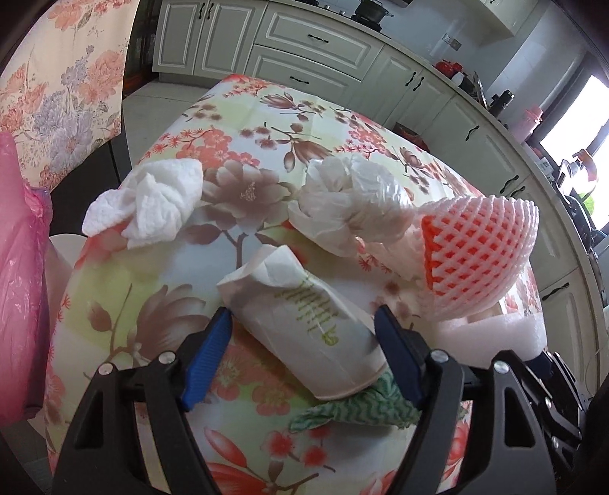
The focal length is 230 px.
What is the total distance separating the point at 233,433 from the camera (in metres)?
0.098

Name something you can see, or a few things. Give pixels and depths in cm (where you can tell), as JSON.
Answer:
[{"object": "flowered curtain", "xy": [65, 83]}, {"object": "green patterned cloth", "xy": [354, 409], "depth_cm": 10.5}, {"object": "pink foam fruit net", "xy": [480, 259]}, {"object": "white plastic bag wad", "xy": [350, 205], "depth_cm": 13.8}, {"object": "crushed white paper cup", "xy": [305, 327], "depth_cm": 10.7}, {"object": "pink bag-lined bin", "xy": [19, 274]}]

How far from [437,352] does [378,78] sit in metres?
1.628

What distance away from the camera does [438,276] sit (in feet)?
0.410

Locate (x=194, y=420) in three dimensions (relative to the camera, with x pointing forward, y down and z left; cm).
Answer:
(9.4, 9.3, 6.0)

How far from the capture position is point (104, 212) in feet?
0.306

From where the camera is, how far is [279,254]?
107 millimetres

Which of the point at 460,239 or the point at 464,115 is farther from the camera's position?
the point at 464,115

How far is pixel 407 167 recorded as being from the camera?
12.07 inches

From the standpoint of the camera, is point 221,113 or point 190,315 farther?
point 221,113

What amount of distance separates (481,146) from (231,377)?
1.400 meters

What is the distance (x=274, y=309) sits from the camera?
0.352 feet

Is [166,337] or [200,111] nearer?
[166,337]

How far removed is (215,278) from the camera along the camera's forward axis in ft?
0.457

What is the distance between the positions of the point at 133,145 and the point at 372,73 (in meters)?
1.454

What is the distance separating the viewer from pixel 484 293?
0.115 meters

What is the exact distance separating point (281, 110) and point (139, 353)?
0.296 meters

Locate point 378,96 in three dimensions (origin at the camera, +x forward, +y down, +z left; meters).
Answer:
(1.256, -1.030, -0.501)
